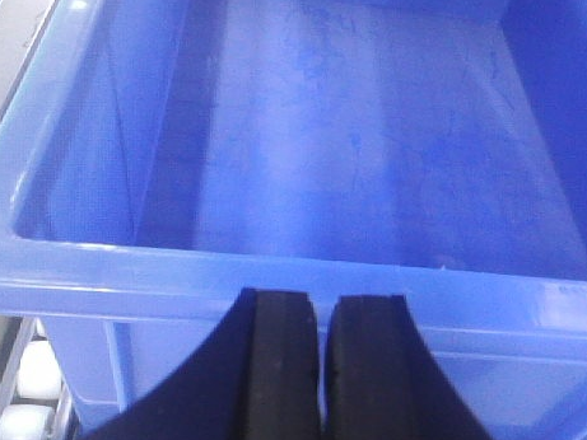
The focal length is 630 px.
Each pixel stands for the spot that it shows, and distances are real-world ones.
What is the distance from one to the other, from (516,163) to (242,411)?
0.457 meters

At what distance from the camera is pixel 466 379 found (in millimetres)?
255

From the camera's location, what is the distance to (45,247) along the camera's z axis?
18.9 centimetres

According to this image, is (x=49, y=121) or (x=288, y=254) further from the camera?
(x=288, y=254)

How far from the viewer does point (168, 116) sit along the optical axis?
18.62 inches

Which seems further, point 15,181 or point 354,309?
point 15,181

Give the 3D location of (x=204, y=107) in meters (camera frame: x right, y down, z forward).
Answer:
(-0.069, -0.087, 0.486)

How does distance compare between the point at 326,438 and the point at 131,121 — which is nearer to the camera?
the point at 326,438

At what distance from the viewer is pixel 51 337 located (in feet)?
0.751

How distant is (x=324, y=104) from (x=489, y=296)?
332mm

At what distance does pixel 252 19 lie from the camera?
22.46 inches

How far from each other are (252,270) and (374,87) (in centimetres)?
37.3

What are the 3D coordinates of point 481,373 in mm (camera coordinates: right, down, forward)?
(74, 60, 250)

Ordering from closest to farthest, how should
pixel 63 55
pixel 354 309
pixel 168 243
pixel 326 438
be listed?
pixel 326 438, pixel 354 309, pixel 63 55, pixel 168 243

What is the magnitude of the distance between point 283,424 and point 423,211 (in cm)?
37.6

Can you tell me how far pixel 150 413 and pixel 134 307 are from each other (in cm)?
11.0

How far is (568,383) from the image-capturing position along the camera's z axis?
25.9 centimetres

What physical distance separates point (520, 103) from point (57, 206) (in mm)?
439

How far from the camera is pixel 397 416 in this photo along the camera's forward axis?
8.7 centimetres

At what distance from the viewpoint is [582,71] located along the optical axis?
1.551ft

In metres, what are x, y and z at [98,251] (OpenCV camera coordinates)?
(-0.058, 0.009, 0.191)

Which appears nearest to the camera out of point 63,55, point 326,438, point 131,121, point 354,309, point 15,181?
point 326,438

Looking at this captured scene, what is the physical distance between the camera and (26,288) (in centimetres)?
18.3
